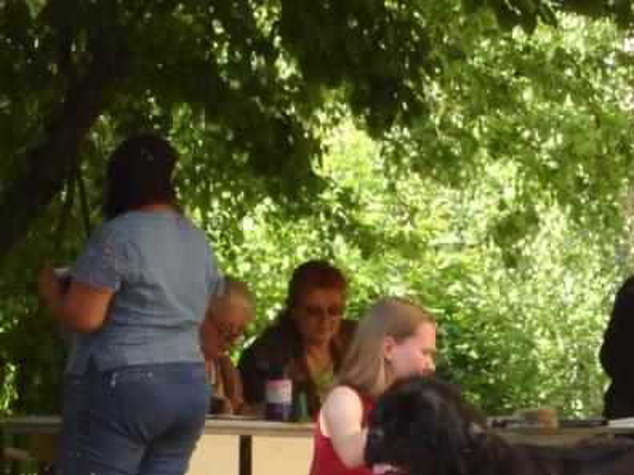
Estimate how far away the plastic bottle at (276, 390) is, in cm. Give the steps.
Endpoints: (279, 367), (277, 421)
Real span: about 25.0 cm
Span in pixels = sqrt((279 - 277)^2 + (421 - 367)^2) = 54 px
Focal length: about 4040 px
Distance from the camera = focal length * real span / span in pixels = 4040 * 25.0 / 54 = 1870.4 cm
